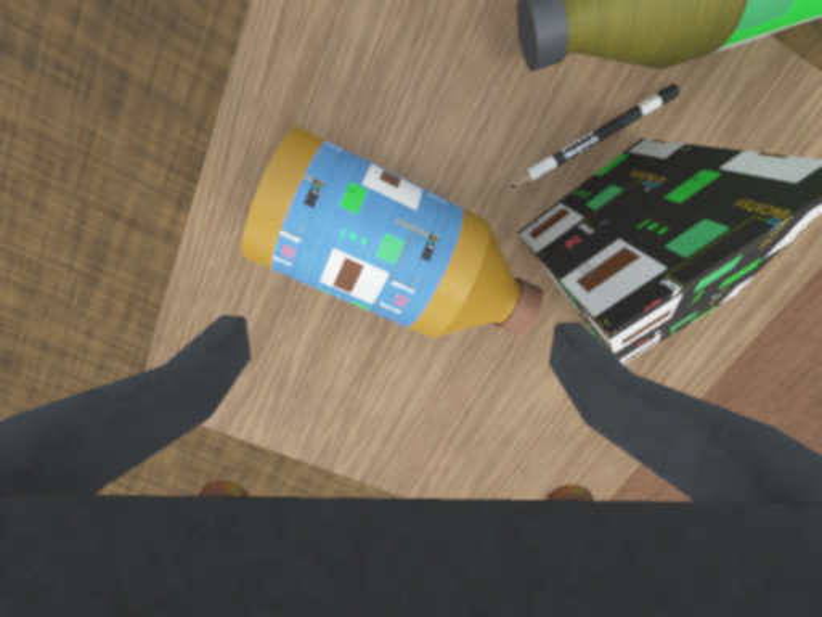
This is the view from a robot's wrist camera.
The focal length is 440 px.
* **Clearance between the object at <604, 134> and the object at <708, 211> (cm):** 1.1 centimetres
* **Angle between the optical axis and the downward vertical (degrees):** 24 deg
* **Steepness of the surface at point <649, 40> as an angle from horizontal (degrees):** 52 deg
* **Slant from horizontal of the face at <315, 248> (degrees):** 8 deg
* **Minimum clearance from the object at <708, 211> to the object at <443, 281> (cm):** 0.9 centimetres
